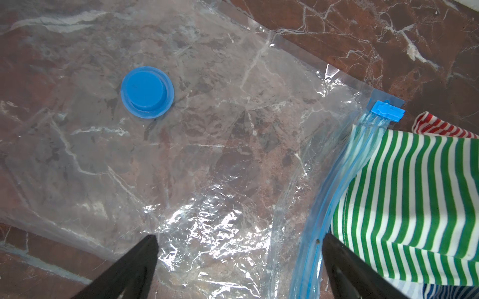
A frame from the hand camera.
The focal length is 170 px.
Which side of the frame should the round blue valve cap at (147, 91) be slid toward to align with the gripper?
1. left 2. right
-> 2. right
Does the round blue valve cap at (147, 91) appear to the left or to the right of the blue slider clip in the frame?
1. left 2. right
-> 1. left
Keeping the green-striped garment at (406, 221) where it is, which way must the round blue valve cap at (147, 91) be moved to reach it, right or left?
1. left 2. right
-> 2. right
The green-striped garment at (406, 221) remains still. In the picture, must the round blue valve cap at (147, 91) travel down or up to get to it?
1. down 2. up
-> 1. down
With this view, which vertical direction should the gripper go to avoid bumping into the blue slider clip?
1. down 2. up
-> 1. down
